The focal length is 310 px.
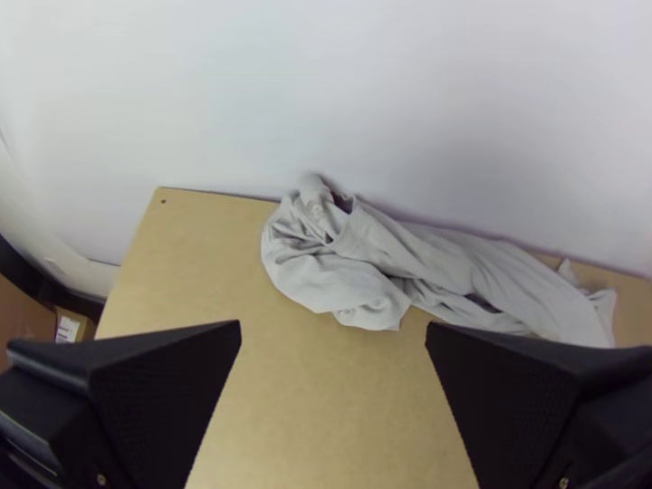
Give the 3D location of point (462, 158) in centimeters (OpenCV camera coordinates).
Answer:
(16.7, -10.6, 34.9)

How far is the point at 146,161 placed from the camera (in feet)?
1.26

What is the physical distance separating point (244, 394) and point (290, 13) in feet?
1.23

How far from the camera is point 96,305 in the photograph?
3.613 feet

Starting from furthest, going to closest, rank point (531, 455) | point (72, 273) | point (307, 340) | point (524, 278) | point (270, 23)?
point (72, 273) → point (524, 278) → point (307, 340) → point (270, 23) → point (531, 455)

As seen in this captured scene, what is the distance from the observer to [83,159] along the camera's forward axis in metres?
0.38

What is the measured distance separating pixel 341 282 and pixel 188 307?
182 mm

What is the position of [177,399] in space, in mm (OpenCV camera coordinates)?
(-37, 38, 63)

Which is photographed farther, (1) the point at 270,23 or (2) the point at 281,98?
(2) the point at 281,98

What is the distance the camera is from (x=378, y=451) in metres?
0.28

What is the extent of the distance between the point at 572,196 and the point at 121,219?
2.595 ft

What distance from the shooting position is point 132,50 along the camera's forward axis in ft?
0.78

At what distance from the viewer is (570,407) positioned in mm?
37

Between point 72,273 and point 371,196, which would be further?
point 72,273

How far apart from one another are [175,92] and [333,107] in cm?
18.0

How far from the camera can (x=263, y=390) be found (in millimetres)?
302

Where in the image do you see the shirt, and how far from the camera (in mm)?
(464, 273), 411 mm

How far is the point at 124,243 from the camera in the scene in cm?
59.7
